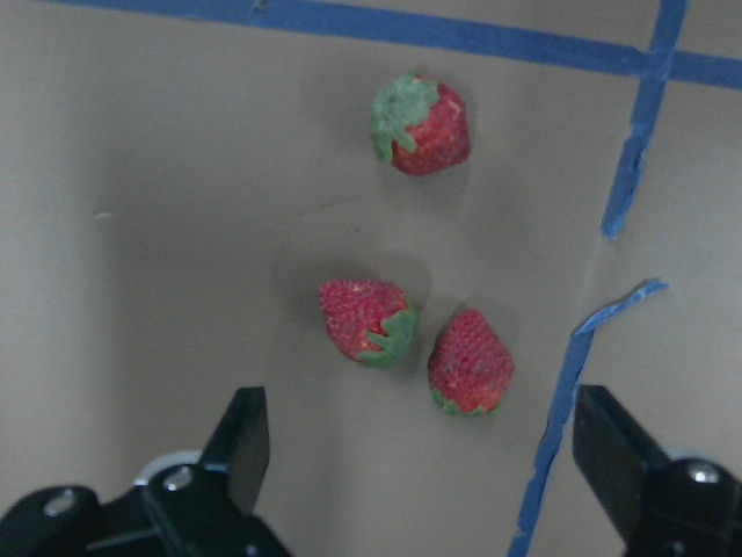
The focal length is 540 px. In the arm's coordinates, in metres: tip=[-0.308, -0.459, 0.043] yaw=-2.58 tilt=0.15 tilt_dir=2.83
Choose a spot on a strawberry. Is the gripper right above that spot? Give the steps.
Strawberry: pixel (419, 118)
Going straight down, the gripper lands at: (406, 358)
Error right in the image ≈ 0.004 m
Error up in the image ≈ 0.080 m
Image right, in the arm's axes = (cos(yaw), sin(yaw)) = (cos(-2.58), sin(-2.58)) = (-0.846, -0.533)
Image up, in the arm's axes = (-sin(yaw), cos(yaw)) = (0.533, -0.846)
Move = error right * image right + error up * image up = 0.004 * (-0.846, -0.533) + 0.080 * (0.533, -0.846) = (0.039, -0.070) m
Target = tip + move = (-0.308, -0.459) + (0.039, -0.070) = (-0.269, -0.529) m
Length of the move = sqrt(0.039^2 + (-0.070)^2) = 0.080 m
Lined up (within 0.02 m)? 0.080 >= 0.02, so no
